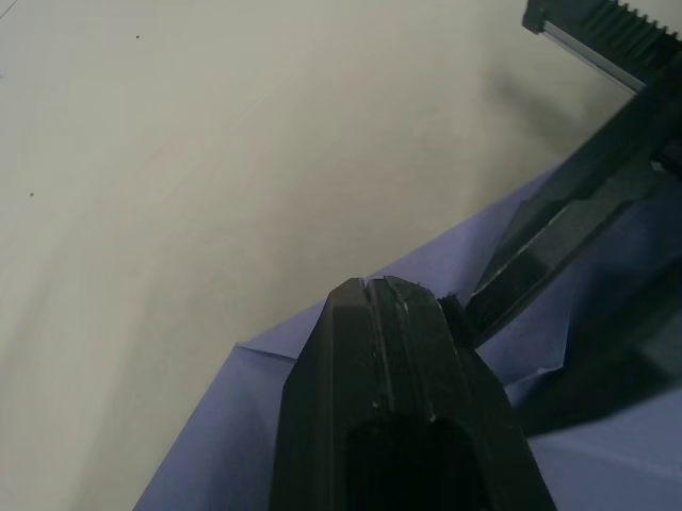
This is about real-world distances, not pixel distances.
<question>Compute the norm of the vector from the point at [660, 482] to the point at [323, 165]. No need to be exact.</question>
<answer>11 centimeters</answer>
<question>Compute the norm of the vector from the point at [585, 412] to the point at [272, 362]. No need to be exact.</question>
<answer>7 centimeters</answer>
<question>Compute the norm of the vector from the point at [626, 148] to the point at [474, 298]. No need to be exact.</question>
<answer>4 centimeters</answer>
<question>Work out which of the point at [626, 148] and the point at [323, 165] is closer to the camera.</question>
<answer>The point at [626, 148]</answer>
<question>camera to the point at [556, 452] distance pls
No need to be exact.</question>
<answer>8 centimeters</answer>
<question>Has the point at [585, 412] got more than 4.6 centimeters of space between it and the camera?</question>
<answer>Yes</answer>
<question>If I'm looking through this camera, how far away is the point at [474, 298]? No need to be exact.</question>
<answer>8 centimeters</answer>
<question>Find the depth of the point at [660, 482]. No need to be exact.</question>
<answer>7 centimeters</answer>
